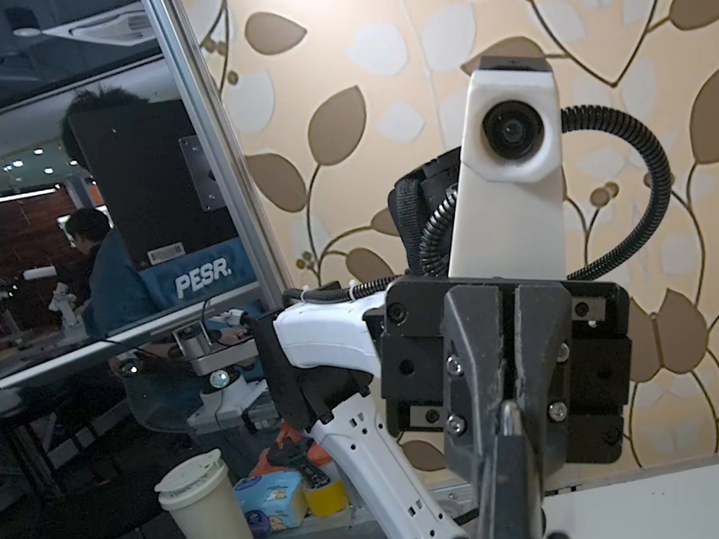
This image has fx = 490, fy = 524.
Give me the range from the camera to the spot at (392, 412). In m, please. 0.210 m
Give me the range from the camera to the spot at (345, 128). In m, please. 0.739 m
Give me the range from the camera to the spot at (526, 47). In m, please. 0.619 m
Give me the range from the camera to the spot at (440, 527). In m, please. 0.498 m
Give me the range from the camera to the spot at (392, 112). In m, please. 0.707 m
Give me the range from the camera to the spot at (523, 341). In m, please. 0.146 m
